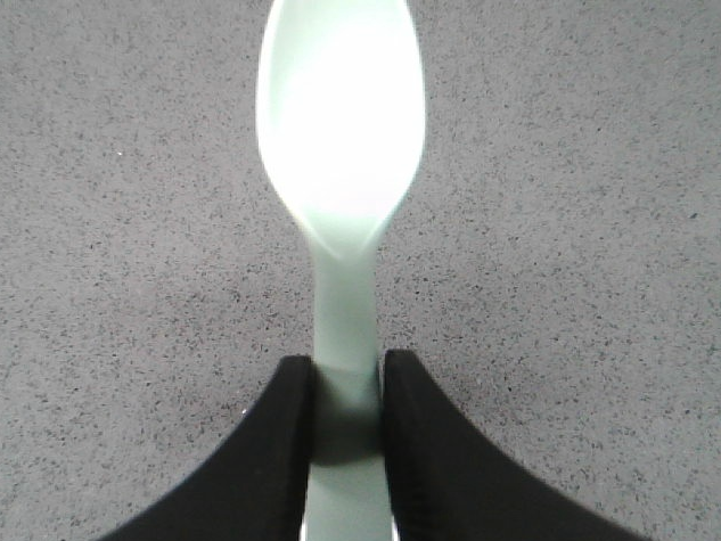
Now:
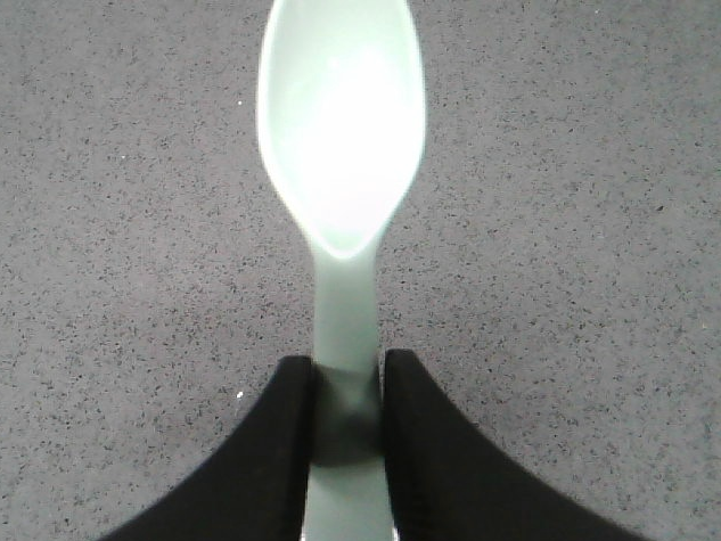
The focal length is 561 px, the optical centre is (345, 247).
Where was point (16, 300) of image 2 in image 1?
[8, 307]
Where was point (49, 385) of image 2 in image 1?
[43, 398]
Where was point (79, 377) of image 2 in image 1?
[74, 390]
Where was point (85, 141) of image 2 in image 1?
[79, 136]
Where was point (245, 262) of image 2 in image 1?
[249, 269]
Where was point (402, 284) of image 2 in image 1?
[416, 294]
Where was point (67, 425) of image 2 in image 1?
[62, 442]
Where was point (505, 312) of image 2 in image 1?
[525, 327]
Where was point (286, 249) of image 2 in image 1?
[293, 256]
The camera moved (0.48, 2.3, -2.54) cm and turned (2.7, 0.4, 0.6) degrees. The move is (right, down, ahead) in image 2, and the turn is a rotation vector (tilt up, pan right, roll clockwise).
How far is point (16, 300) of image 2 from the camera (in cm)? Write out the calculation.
Same point in image 1: (8, 307)
Lens distortion: small
Without the rotation = (8, 307) rotated by (-2.7, -0.4, -0.6) degrees = (1, 338)
Parallax in y = 338 - 300 = 38 px
Pixels from centre = 338 - 247 = 91 px
Depth = (focal length * move down - pixels from centre * move ahead) / parallax = (561 * 2.3 - 91 * (-2.54)) / 38 = (1290.3 - (-231.14)) / 38 = 1521.44 / 38 = 40.0 cm
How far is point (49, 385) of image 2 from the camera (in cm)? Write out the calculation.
Same point in image 1: (43, 398)
Lens distortion: small
Without the rotation = (43, 398) rotated by (-2.7, -0.4, -0.6) degrees = (35, 431)
Parallax in y = 431 - 385 = 46 px
Pixels from centre = 431 - 247 = 184 px
Depth = (focal length * move down - pixels from centre * move ahead) / parallax = (561 * 2.3 - 184 * (-2.54)) / 46 = (1290.3 - (-467.36)) / 46 = 1757.66 / 46 = 38.2 cm
